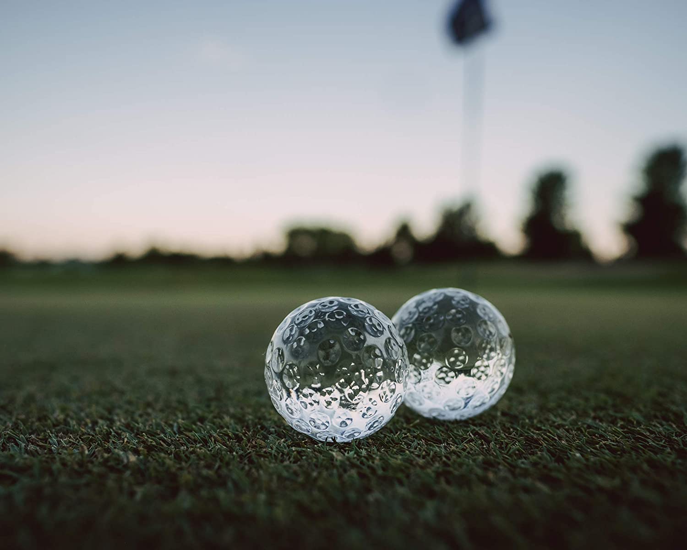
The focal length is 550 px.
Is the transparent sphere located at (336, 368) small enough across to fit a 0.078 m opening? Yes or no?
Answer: yes
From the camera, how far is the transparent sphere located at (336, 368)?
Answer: 0.158 m
